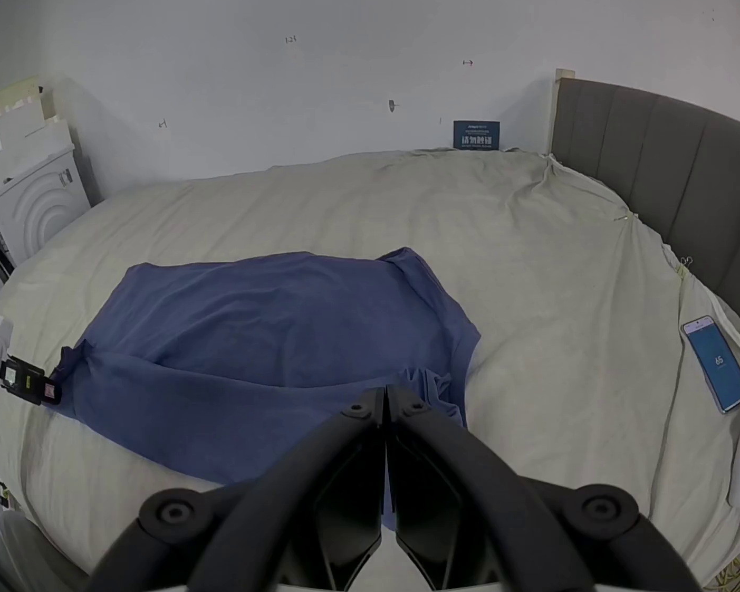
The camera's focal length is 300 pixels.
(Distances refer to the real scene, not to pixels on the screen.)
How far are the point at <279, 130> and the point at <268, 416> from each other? 1037 mm.
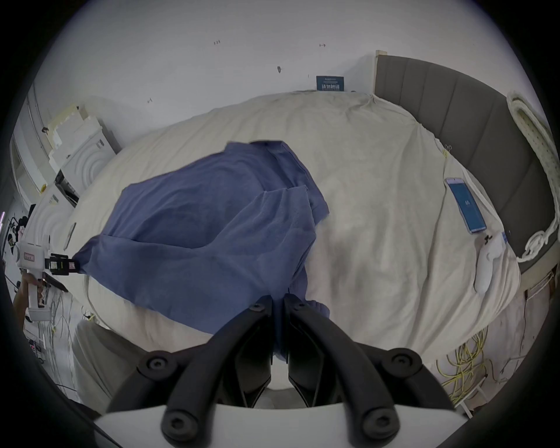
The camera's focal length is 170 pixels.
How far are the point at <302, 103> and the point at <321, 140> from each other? 384 mm.
